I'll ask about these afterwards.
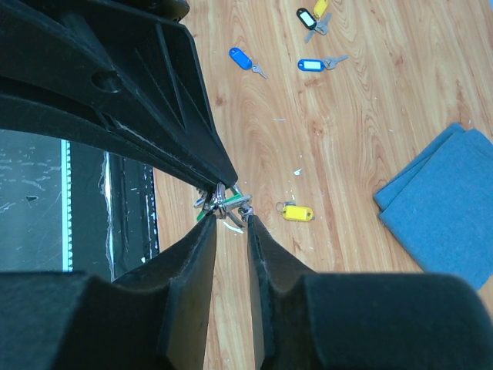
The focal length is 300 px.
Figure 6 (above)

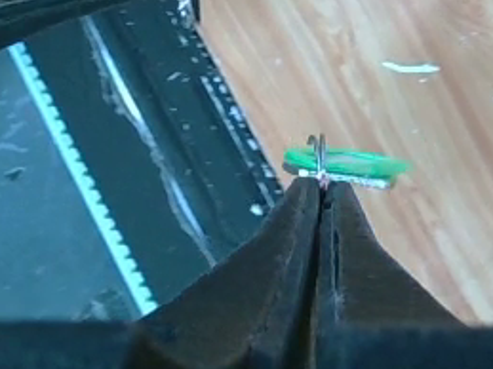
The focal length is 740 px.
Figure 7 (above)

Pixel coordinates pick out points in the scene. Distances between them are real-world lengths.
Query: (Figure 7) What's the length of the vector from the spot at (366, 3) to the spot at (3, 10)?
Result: about 316 millimetres
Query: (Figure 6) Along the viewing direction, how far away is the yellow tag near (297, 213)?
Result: about 463 millimetres
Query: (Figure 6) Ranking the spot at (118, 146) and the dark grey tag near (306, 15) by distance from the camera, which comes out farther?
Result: the dark grey tag near (306, 15)
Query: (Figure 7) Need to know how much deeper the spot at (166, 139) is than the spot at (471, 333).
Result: about 477 millimetres
